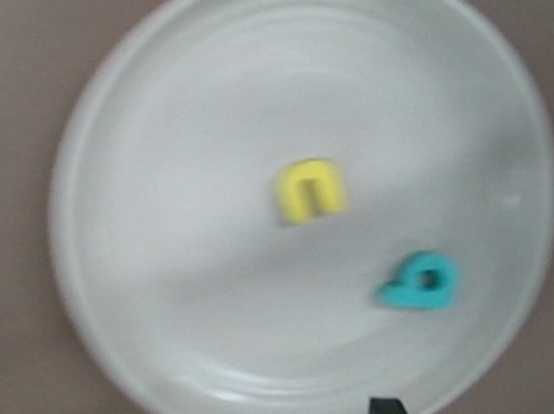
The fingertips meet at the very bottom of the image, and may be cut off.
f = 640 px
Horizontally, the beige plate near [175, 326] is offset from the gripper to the left.
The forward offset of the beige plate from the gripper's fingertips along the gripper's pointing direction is 10.2 centimeters.
